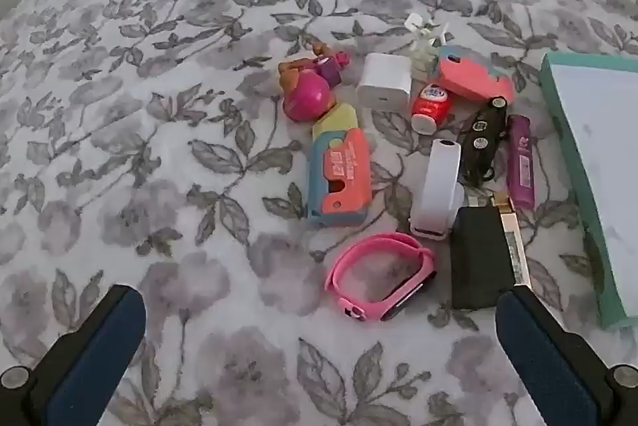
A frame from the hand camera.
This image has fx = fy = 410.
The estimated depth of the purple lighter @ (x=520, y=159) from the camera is 27.8 cm.
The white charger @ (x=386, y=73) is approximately 4.0 cm in width.
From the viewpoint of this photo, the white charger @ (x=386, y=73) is 32.1 cm away.
